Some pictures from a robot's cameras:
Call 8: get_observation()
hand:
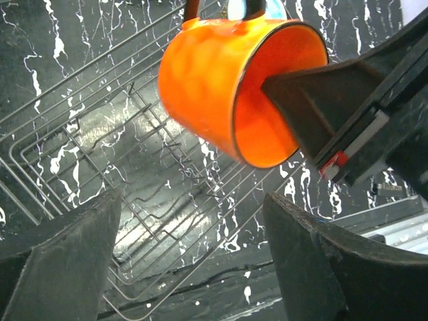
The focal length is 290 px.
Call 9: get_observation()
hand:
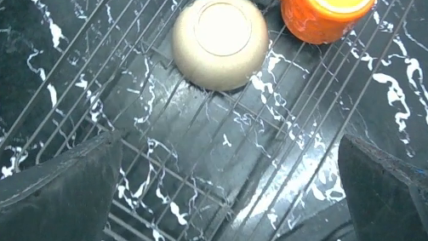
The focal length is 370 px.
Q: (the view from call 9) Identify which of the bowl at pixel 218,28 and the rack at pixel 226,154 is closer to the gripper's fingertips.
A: the bowl
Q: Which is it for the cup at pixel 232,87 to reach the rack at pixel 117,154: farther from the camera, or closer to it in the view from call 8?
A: farther
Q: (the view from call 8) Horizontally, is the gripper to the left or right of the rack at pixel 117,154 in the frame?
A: right
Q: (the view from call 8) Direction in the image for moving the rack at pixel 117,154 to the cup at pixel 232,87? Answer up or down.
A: up
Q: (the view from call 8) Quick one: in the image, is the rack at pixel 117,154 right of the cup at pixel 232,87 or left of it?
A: left
